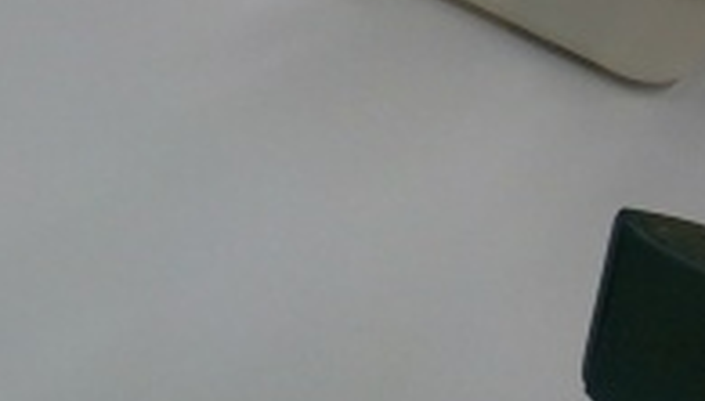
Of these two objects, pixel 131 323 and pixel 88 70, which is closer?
pixel 131 323

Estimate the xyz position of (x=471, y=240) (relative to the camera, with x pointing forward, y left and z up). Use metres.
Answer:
(0.292, -0.041, -0.015)

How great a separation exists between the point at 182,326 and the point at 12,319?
52mm

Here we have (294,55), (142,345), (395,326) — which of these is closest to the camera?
(142,345)

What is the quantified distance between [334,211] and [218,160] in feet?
0.16

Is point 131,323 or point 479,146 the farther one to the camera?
point 479,146

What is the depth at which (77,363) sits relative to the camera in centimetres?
21.8

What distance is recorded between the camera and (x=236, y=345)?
235 mm

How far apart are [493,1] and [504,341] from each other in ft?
0.67

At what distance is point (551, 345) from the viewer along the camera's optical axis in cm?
26.0

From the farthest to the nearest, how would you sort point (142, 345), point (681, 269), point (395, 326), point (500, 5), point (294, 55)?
1. point (500, 5)
2. point (294, 55)
3. point (395, 326)
4. point (142, 345)
5. point (681, 269)

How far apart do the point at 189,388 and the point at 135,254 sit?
0.185 feet

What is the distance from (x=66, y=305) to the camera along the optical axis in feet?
0.77

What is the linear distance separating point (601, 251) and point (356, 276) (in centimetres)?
9.4

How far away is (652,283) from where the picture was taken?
9.2cm

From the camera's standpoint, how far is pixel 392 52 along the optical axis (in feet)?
1.24

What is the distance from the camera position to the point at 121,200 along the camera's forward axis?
27.3 centimetres

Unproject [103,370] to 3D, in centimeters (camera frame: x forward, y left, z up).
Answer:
(21.8, 7.3, -4.9)

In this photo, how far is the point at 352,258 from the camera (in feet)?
0.90

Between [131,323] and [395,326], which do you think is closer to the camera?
[131,323]

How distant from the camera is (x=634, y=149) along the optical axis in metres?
0.35

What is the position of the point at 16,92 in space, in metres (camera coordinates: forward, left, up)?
(0.310, 0.137, 0.045)

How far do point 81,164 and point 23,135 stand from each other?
0.03m
